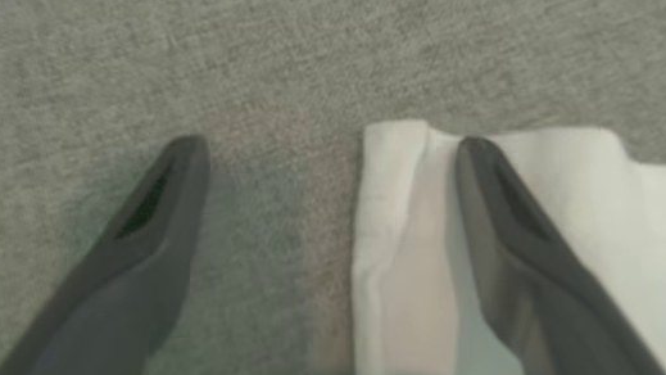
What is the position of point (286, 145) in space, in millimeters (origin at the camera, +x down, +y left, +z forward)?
(-8, 8, 110)

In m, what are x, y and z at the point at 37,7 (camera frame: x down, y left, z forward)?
(-0.033, 0.054, 0.109)

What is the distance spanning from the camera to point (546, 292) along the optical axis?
0.08 m

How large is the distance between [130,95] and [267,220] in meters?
0.03

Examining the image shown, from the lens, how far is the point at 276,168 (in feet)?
0.36

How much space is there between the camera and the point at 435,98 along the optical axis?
0.12 metres

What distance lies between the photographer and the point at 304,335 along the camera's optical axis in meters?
0.10

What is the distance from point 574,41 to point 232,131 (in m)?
0.07

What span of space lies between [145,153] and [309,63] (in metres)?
0.03

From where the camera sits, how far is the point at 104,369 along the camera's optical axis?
7.4 cm

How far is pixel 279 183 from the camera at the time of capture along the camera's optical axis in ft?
0.35

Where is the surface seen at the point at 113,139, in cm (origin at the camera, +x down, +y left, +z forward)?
(-0.8, 3.7, 10.4)

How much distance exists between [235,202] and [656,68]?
0.09m

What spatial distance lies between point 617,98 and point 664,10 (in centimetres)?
2.5

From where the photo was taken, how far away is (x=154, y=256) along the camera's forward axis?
82mm

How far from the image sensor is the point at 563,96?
4.70 inches

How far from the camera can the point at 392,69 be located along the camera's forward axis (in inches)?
4.59
